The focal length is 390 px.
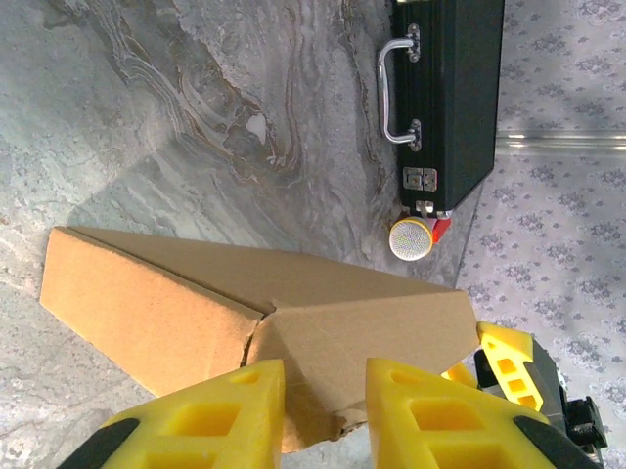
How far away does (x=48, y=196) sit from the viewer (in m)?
0.180

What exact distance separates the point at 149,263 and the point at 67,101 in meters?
0.099

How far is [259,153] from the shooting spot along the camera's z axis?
11.18 inches

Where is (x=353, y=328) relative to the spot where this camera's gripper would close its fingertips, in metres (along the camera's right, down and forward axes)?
(0.011, -0.003, 0.039)

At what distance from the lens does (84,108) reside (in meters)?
0.186

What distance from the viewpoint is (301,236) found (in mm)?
340

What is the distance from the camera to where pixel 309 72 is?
31.3 centimetres

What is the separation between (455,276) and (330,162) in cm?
50.3

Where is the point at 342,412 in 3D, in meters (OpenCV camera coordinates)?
(0.007, 0.049, 0.104)

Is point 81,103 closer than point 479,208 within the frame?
Yes

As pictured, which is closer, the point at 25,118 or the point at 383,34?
the point at 25,118

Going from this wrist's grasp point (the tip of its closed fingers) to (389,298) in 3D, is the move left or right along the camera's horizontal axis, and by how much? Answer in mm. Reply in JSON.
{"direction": "right", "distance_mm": 30}

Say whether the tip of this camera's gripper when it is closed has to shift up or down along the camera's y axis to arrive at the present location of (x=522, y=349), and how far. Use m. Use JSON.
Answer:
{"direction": "down", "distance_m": 0.039}

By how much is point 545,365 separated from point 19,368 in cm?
30.3

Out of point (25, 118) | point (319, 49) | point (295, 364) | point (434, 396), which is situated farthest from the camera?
point (319, 49)

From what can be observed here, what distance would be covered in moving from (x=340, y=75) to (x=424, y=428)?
0.331 metres

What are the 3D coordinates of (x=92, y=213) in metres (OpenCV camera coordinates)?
(-0.116, -0.011, 0.196)

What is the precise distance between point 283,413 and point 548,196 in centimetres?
88.1

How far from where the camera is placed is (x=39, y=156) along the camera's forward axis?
0.572 feet

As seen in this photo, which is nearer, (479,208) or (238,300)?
(238,300)

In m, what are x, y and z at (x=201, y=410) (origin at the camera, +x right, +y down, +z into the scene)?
(-0.022, 0.033, 0.071)

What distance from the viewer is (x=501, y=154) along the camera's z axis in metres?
0.897

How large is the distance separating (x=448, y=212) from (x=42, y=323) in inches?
15.70

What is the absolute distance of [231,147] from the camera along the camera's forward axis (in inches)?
10.31

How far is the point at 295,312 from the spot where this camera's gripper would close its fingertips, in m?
0.025

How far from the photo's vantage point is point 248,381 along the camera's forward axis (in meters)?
0.079

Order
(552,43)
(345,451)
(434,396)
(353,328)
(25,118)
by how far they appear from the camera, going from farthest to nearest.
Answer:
(552,43), (345,451), (25,118), (353,328), (434,396)
